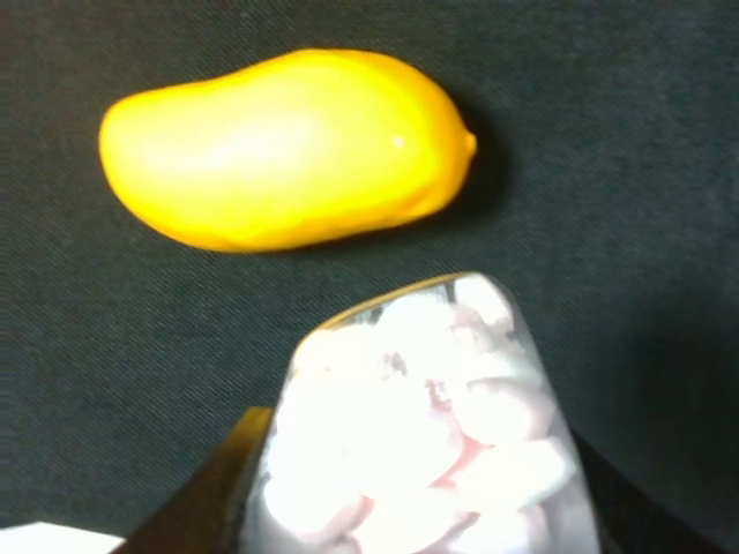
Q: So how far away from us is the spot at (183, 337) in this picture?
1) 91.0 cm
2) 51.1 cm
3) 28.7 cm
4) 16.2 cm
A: 3)
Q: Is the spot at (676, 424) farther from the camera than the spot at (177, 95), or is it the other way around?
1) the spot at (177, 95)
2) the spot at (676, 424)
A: 2)
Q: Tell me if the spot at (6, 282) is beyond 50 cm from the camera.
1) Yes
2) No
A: 2)
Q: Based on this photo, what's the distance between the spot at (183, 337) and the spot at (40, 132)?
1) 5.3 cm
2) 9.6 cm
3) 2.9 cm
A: 2)
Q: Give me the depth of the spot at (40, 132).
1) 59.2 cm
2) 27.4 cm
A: 2)
